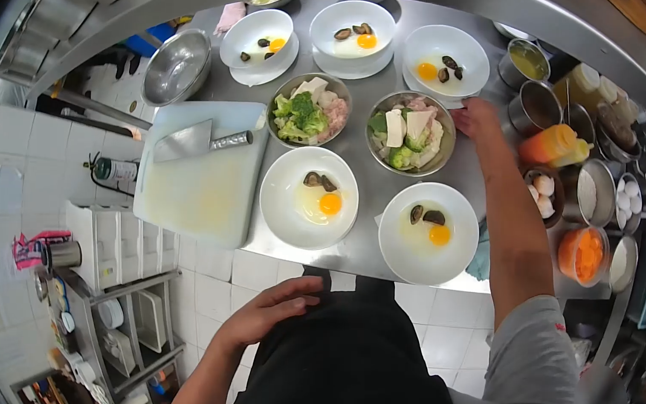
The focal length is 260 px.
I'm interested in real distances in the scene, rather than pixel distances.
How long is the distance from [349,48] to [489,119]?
36.6 centimetres

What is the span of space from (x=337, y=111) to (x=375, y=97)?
0.376ft

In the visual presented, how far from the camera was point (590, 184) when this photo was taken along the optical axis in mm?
385

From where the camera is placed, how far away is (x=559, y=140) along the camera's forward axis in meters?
0.32

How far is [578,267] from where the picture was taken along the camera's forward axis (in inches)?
14.24

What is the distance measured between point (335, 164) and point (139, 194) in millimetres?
563

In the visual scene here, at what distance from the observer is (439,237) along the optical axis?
1.589 ft

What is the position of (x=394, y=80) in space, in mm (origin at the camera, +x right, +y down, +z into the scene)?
(157, -279, 539)

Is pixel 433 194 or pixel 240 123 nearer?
pixel 433 194

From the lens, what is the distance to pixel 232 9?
61.7cm

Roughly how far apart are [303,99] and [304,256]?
0.33m

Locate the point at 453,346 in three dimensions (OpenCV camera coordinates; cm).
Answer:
(71.6, 81.8, 117.6)

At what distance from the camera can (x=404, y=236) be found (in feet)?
1.60

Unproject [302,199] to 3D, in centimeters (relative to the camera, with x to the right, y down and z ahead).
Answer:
(-4.3, -0.5, 54.0)

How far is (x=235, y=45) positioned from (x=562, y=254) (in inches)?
37.56

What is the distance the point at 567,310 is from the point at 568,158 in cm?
71.4

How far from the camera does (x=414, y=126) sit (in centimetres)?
43.1

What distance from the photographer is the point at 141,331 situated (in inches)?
49.89

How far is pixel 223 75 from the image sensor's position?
0.60m
